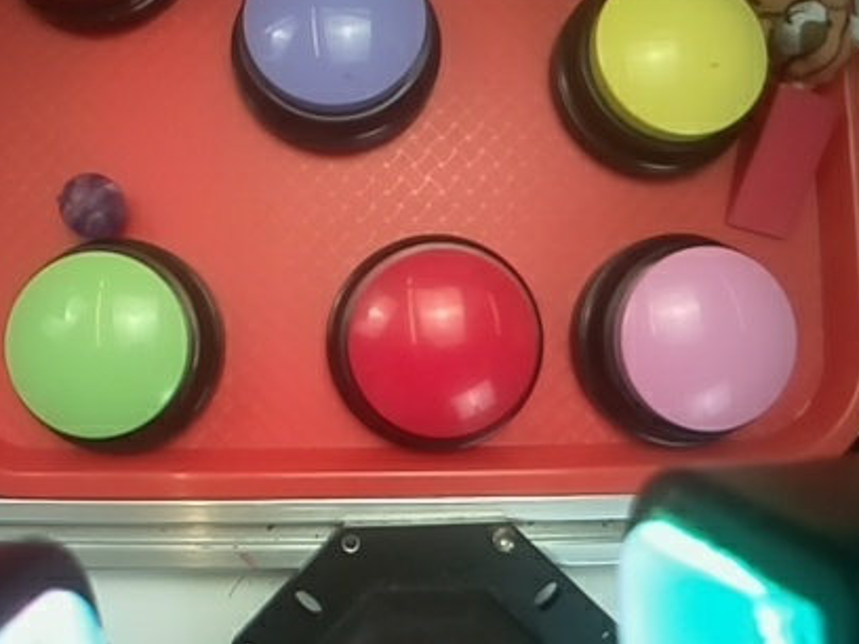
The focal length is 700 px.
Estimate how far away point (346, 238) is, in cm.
29.0
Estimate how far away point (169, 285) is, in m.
0.263
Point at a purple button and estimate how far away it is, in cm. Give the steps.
Location: (337, 9)
Edges: (243, 25), (426, 25)
Span in the image = 426 − 243 = 183 px
Real span ≈ 7.0 cm
Depth = focal length × real span ÷ span in the image = 700 × 7.0 ÷ 183 = 26.8 cm
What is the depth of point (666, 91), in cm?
26.3
